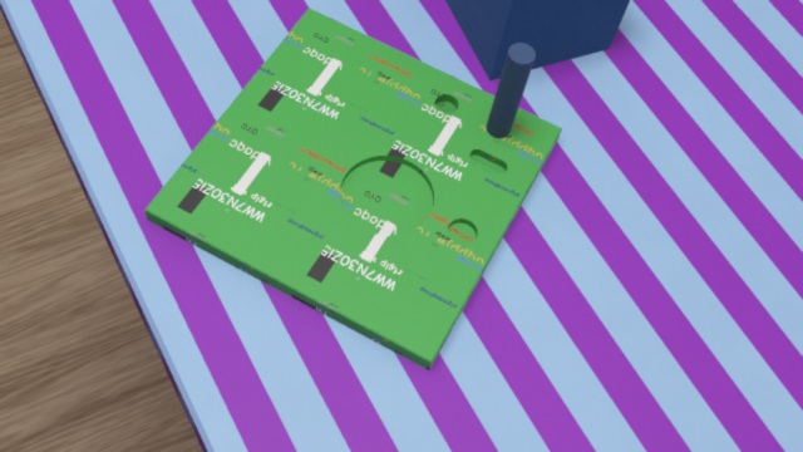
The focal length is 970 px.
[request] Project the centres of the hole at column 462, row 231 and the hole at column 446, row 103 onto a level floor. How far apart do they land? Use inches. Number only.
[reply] 2.5
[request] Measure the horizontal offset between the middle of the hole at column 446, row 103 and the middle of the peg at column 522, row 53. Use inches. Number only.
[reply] 1.0
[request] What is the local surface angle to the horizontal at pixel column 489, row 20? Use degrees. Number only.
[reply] 90
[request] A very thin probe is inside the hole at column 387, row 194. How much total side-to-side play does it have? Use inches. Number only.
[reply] 1.5
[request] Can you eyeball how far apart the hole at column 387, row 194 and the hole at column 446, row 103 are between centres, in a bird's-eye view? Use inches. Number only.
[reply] 2.1
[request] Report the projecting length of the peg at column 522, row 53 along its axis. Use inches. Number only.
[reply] 1.9
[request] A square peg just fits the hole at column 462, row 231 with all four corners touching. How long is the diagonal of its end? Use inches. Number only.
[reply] 0.5
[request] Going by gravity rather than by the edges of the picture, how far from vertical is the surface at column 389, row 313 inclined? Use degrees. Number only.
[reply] 90
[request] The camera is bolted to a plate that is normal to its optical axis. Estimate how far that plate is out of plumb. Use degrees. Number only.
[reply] 59
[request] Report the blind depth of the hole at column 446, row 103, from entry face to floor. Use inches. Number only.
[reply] 0.2
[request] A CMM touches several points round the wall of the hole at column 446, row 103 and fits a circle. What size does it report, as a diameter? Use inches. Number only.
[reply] 0.4
